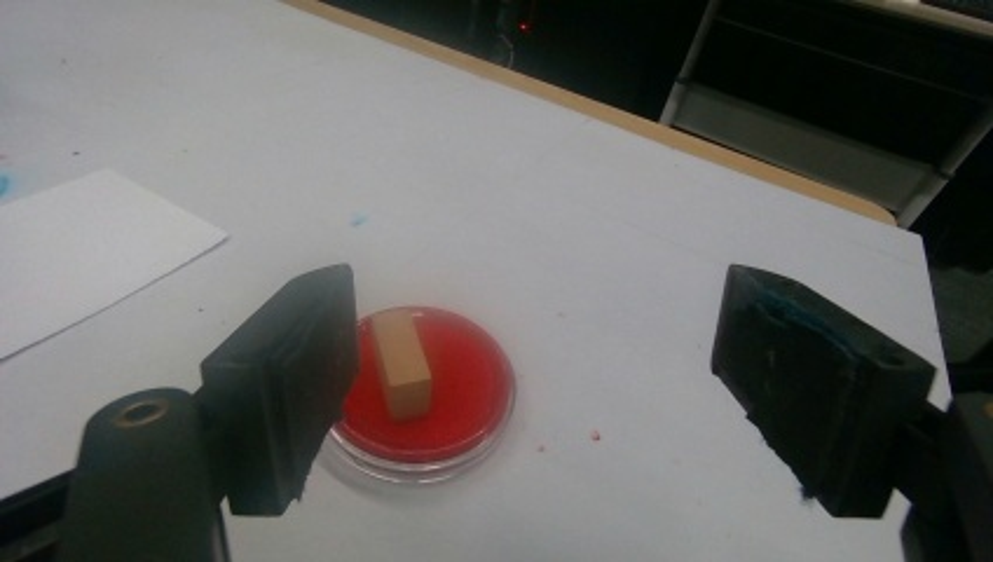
the small tan wooden block span - 4 cm.
the small tan wooden block camera range - 18 cm.
depth at the white paper sheet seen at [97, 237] - 26 cm.
